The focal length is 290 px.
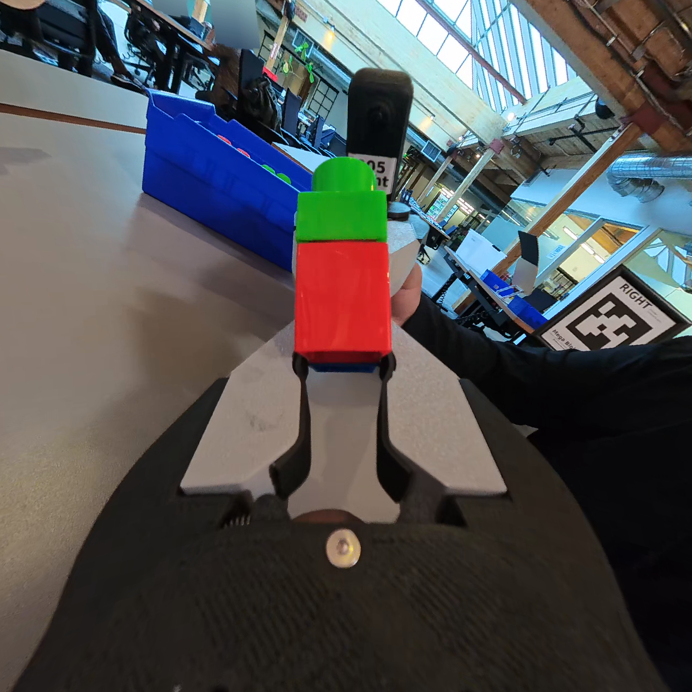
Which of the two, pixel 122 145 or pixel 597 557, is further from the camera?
pixel 122 145

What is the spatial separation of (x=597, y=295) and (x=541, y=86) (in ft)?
20.958

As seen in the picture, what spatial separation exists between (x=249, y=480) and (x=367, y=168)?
108 millimetres

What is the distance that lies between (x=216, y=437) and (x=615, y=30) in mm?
5011

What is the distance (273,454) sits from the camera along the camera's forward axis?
0.070 m

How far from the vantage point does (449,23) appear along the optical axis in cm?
496.0

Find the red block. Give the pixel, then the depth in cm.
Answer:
[342, 296], 9.6 cm

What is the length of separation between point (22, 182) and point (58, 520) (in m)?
0.294

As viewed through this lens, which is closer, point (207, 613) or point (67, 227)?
point (207, 613)

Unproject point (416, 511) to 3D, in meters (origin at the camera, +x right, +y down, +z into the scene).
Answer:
(0.014, 0.033, 0.058)

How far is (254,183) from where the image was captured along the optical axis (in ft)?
1.106

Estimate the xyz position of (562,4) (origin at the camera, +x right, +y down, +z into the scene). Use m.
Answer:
(2.144, -3.383, 2.876)

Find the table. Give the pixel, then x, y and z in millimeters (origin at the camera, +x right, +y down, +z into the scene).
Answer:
(93,299), at (-177, -33, 204)

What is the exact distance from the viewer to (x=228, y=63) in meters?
2.536

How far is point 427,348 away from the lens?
0.363m

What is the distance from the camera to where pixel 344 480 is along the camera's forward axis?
21.3 centimetres

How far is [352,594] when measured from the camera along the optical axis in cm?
4.5

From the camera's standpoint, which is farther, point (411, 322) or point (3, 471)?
point (411, 322)

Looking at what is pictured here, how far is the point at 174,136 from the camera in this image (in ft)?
1.015
